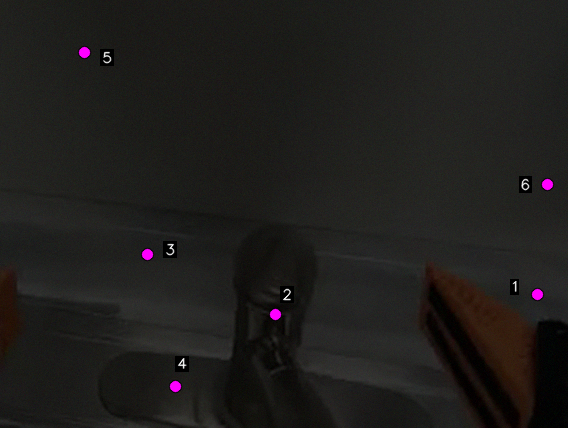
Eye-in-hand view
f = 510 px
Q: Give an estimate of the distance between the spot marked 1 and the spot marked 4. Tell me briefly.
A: roughly 29.1 cm
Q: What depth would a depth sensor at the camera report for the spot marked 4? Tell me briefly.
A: 41.8 cm from the camera.
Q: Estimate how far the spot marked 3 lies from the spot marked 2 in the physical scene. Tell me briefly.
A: Around 17.6 cm, point to point.
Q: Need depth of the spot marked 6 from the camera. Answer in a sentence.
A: It's roughly 38.5 cm from the lens.
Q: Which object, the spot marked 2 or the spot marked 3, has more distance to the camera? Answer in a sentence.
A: The spot marked 3 is farther.
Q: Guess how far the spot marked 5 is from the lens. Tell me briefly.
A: Depth: 32.1 cm.
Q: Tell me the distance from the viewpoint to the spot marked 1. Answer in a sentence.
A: The camera is 42.9 cm from the spot marked 1.
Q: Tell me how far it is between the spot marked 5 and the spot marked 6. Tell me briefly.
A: About 33.6 cm.
